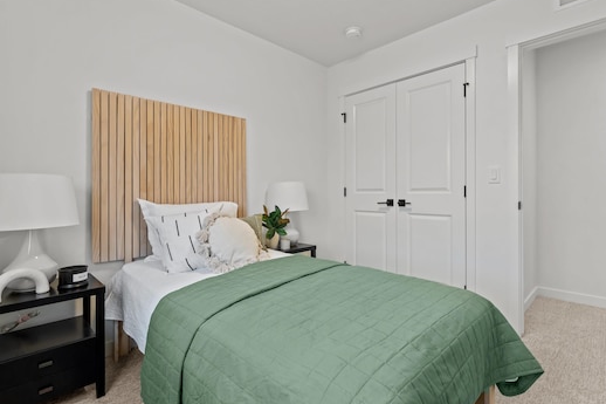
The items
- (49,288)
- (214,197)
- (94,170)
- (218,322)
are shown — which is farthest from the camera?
(214,197)

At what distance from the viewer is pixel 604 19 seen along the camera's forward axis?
196cm

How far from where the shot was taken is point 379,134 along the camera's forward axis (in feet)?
10.7

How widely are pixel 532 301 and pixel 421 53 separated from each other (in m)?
2.63

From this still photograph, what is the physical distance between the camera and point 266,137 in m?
3.12

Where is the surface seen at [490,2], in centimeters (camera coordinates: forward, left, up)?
(243, -147, 155)

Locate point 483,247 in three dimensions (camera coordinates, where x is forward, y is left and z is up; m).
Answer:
(2.52, -1.44, -0.36)

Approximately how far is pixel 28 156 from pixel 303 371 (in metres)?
2.03

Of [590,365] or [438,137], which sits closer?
[590,365]

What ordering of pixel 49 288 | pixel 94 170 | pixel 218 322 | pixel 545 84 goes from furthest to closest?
1. pixel 545 84
2. pixel 94 170
3. pixel 49 288
4. pixel 218 322

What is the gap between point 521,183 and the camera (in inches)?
91.9

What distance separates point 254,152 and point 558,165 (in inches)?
120

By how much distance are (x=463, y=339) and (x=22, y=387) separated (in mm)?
1966

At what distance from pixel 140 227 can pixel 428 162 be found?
2384 mm

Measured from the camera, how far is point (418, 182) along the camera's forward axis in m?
2.96

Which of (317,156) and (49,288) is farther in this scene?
(317,156)

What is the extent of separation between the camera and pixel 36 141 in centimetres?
197

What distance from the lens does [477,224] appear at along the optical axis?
101 inches

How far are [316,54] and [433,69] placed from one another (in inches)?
48.0

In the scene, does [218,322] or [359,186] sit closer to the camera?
[218,322]

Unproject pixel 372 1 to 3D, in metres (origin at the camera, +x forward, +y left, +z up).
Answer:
(2.43, -0.54, 1.53)

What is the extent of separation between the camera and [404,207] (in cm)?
309

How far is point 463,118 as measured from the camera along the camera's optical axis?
2.63 m
